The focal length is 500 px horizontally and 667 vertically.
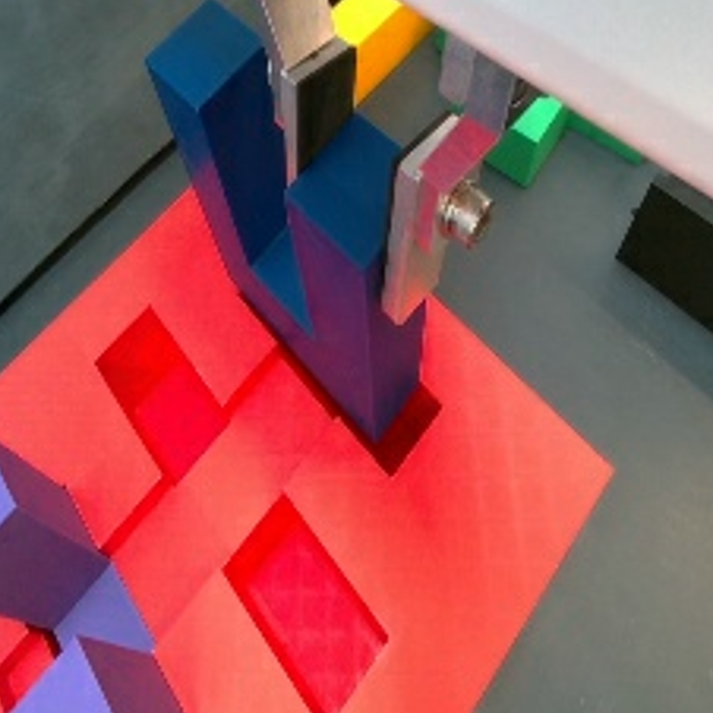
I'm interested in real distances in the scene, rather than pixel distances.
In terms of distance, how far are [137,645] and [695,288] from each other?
1.004 ft

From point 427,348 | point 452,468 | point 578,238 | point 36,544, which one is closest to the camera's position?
point 36,544

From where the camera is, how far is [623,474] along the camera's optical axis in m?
0.257

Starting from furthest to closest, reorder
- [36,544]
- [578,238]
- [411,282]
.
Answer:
[578,238]
[36,544]
[411,282]

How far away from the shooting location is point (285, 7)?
0.126 meters

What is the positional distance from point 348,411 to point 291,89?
12.1 centimetres

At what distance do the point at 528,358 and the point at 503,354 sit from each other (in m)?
0.014

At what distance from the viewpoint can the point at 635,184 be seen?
1.060 feet

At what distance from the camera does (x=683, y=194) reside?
0.257 metres

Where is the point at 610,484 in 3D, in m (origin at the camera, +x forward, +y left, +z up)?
(0.256, -0.127, -0.048)

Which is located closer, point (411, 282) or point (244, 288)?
point (411, 282)

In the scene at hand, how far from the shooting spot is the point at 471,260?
0.310 meters

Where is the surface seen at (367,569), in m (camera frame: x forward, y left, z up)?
(0.195, -0.004, -0.063)

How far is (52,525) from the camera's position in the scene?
172 millimetres

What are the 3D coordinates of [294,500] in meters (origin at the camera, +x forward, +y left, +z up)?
(0.206, 0.026, -0.045)

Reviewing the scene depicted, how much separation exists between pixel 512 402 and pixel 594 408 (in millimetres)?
81

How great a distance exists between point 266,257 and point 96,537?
0.382ft

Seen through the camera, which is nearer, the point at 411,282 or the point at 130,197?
the point at 411,282

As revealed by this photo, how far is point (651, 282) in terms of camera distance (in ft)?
0.966

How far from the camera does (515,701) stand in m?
0.223

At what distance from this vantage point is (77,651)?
13.7 cm

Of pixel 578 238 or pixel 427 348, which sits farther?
pixel 578 238

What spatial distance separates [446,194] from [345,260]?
0.113 feet
